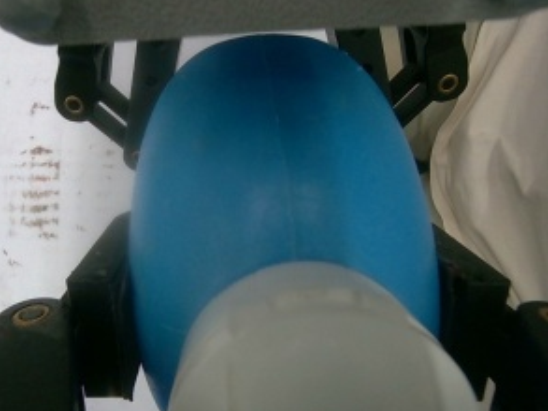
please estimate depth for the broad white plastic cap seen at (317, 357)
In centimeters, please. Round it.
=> 5 cm.
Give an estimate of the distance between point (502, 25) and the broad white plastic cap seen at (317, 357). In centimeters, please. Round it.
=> 46 cm.
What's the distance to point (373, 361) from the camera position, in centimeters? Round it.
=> 5 cm.
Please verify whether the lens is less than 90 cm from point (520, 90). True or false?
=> True.
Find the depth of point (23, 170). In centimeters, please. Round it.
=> 29 cm.
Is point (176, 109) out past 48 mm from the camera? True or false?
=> True.
